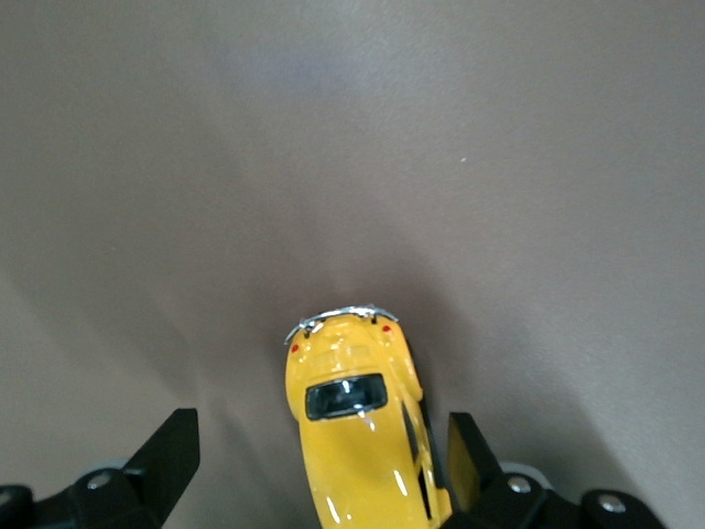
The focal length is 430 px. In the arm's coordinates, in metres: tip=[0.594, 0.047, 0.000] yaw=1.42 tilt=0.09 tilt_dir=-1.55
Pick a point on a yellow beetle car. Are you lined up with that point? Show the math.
Yellow beetle car: at (354, 388)
Where the gripper would land: (327, 421)
Gap right in the image ~ 0.013 m
Gap up in the image ~ 0.024 m
Image right, in the arm's axes = (cos(yaw), sin(yaw)) = (cos(1.42), sin(1.42)) = (0.150, 0.989)
Image up, in the arm's axes = (-sin(yaw), cos(yaw)) = (-0.989, 0.150)
Move = gap right * image right + gap up * image up = 0.013 * (0.150, 0.989) + 0.024 * (-0.989, 0.150) = (-0.022, 0.016) m
New position = tip + move = (0.594, 0.047) + (-0.022, 0.016) = (0.572, 0.063) m
Distance to move = sqrt((-0.022)**2 + 0.016**2) = 0.027 m
Lined up (within 0.02 m)? 0.027 >= 0.02, so no
